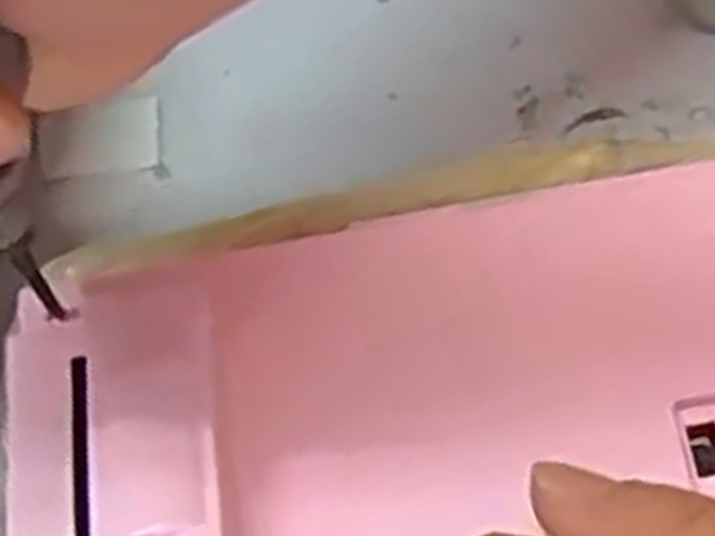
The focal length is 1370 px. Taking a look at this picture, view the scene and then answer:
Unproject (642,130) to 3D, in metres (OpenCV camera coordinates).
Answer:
(0.070, -0.034, 0.332)

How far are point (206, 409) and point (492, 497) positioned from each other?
0.052 metres

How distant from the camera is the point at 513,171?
282 millimetres

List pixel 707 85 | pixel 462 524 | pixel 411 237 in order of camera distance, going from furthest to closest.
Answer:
pixel 707 85
pixel 411 237
pixel 462 524

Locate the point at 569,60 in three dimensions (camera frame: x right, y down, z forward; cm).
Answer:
(5.4, -5.3, 34.3)

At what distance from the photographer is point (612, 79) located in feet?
1.112

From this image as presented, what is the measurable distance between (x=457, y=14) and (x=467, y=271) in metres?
0.113

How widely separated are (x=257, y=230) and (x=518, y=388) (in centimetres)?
6.8

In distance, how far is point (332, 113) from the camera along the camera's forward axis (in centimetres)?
34.2

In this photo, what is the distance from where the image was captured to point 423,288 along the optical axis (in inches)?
10.23

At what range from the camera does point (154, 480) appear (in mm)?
233

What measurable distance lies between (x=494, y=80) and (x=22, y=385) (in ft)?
0.473

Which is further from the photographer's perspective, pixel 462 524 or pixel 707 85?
pixel 707 85

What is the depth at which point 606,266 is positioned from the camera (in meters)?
0.256

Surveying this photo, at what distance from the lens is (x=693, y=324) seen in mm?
250

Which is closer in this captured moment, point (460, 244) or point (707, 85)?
point (460, 244)

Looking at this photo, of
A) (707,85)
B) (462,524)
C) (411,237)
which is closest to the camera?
(462,524)

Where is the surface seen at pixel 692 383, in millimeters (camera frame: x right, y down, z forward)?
(61, 21, 245)

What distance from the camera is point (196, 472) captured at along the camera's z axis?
0.767ft

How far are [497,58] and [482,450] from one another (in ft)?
0.437

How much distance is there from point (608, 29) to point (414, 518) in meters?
0.156

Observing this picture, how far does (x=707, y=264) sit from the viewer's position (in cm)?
25.8
